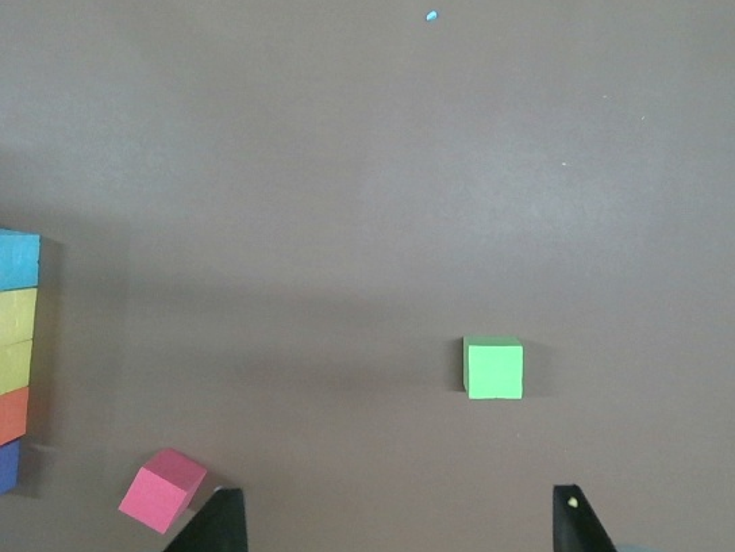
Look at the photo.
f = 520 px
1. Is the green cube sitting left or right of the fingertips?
Right
